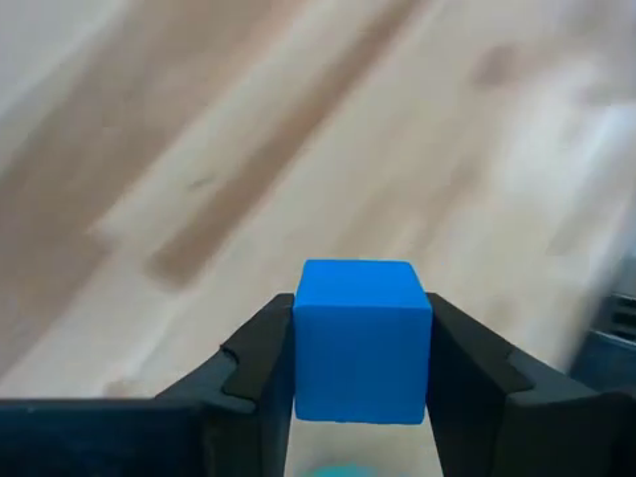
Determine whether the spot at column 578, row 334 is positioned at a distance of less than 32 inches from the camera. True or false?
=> True
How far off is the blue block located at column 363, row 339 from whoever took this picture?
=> Depth: 3.5 inches.
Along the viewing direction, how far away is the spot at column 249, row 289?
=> I'd say 7.6 inches.
